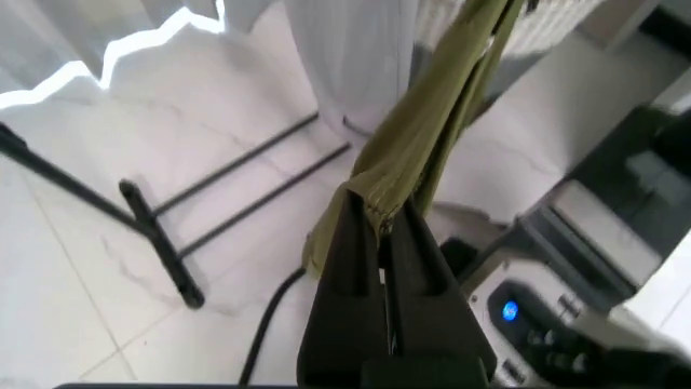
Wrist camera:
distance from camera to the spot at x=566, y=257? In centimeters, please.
42.6

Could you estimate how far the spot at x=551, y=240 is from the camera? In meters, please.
0.435

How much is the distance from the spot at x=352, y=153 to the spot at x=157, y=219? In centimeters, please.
56.4

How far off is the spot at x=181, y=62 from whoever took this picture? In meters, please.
1.145

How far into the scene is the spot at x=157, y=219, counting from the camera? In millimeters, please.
930

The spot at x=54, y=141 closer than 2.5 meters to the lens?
Yes

